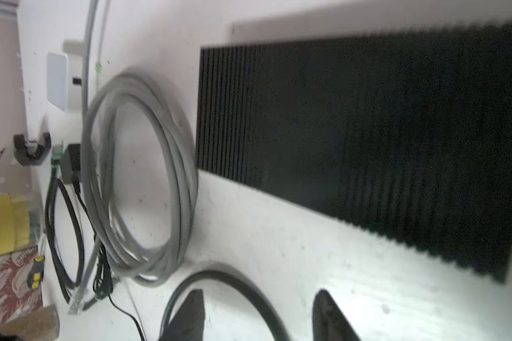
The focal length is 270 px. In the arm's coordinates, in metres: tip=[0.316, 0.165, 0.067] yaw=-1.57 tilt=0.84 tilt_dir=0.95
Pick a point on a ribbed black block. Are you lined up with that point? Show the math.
Ribbed black block: at (386, 131)
Where the gripper would land, going straight down: (331, 253)
Gap right in the picture: about 0.034 m
Gap up in the picture: about 0.055 m
Picture right, in the arm's axes = (cos(yaw), sin(yaw)) = (cos(-1.57), sin(-1.57)) = (0.001, -1.000)
Picture up, in the arm's axes = (-sin(yaw), cos(yaw)) = (1.000, 0.001)
Move = gap right * picture right + gap up * picture up = 0.034 * (0.001, -1.000) + 0.055 * (1.000, 0.001) = (0.055, -0.034) m
Goal = tip + move = (0.316, 0.165) + (0.055, -0.034) = (0.371, 0.131) m
Distance to move = sqrt(0.055^2 + (-0.034)^2) = 0.065 m
Lined up (within 0.02 m)? 0.065 >= 0.02, so no
